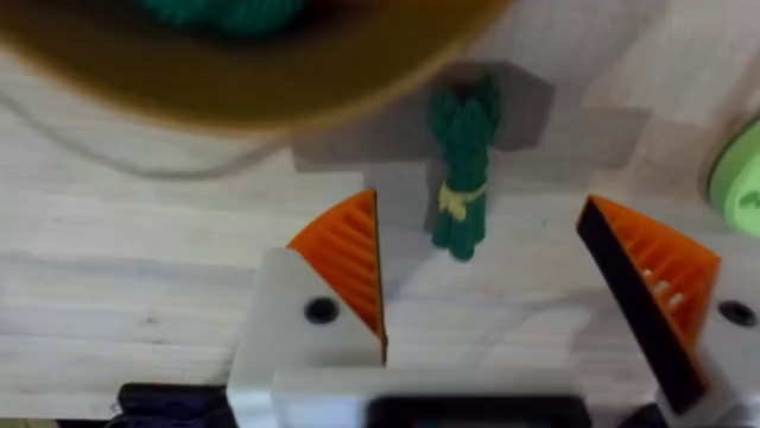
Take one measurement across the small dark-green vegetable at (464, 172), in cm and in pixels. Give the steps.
Actual span ~ 9.6 cm
Edge pixels: (464, 83), (464, 260)
Span in pixels = 260 - 83 = 177 px
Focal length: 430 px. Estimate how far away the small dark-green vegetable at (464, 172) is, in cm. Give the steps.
Distance from the camera = focal length * actual span / span in pixels = 430 * 9.6 / 177 = 23.3 cm
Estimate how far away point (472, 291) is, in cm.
29.4
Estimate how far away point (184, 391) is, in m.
0.332
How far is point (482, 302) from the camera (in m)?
0.300
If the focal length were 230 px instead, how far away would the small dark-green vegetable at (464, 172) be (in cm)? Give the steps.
Distance from the camera = focal length * actual span / span in pixels = 230 * 9.6 / 177 = 12.5 cm
